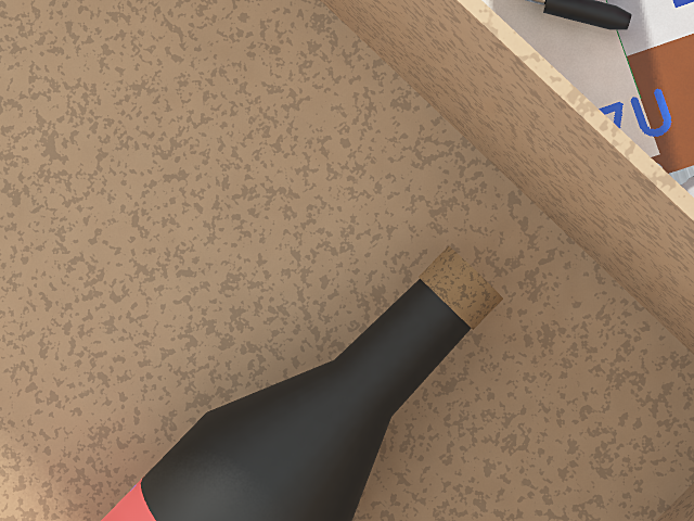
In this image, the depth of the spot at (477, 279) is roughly 462 mm.
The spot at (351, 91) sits 523 mm from the camera.
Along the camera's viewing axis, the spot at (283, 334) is 521 mm out.
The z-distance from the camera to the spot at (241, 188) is 525 mm.
